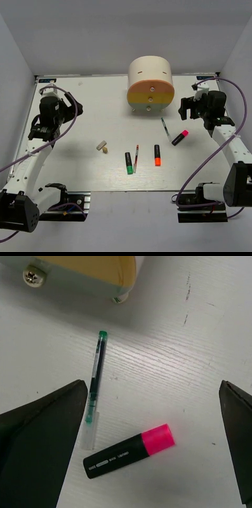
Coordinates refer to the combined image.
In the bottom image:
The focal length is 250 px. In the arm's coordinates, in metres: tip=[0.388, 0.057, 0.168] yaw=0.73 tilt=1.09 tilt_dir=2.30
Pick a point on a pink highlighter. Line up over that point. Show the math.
Pink highlighter: at (128, 451)
Going straight down, the gripper lands at: (157, 399)
Gap right in the image: about -0.031 m
Gap up in the image: about -0.059 m
Image right, in the arm's axes = (cos(yaw), sin(yaw)) = (cos(0.73), sin(0.73)) = (0.745, 0.667)
Image up, in the arm's axes = (-sin(yaw), cos(yaw)) = (-0.667, 0.745)
Move = gap right * image right + gap up * image up = -0.031 * (0.745, 0.667) + (-0.059) * (-0.667, 0.745) = (0.016, -0.065) m
New position = tip + move = (0.388, 0.057) + (0.016, -0.065) = (0.404, -0.008) m
Length of the move = sqrt(0.016^2 + (-0.065)^2) = 0.067 m
Lined up to begin with (within 0.02 m)? 0.067 >= 0.02, so no
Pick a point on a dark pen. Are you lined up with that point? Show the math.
Dark pen: at (94, 386)
Going straight down, the gripper lands at: (157, 399)
Gap right in the image: about -0.074 m
Gap up in the image: about 0.014 m
Image right, in the arm's axes = (cos(yaw), sin(yaw)) = (cos(0.73), sin(0.73)) = (0.745, 0.667)
Image up, in the arm's axes = (-sin(yaw), cos(yaw)) = (-0.667, 0.745)
Move = gap right * image right + gap up * image up = -0.074 * (0.745, 0.667) + 0.014 * (-0.667, 0.745) = (-0.064, -0.039) m
New position = tip + move = (0.388, 0.057) + (-0.064, -0.039) = (0.324, 0.018) m
Length of the move = sqrt((-0.064)^2 + (-0.039)^2) = 0.075 m
Lined up (within 0.02 m)? 0.075 >= 0.02, so no
